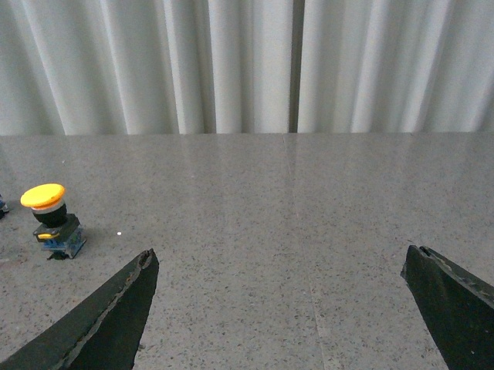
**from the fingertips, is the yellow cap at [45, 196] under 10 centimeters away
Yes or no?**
no

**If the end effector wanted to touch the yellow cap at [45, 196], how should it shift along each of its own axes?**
20.3 centimeters left, 8.3 centimeters down, 17.3 centimeters forward

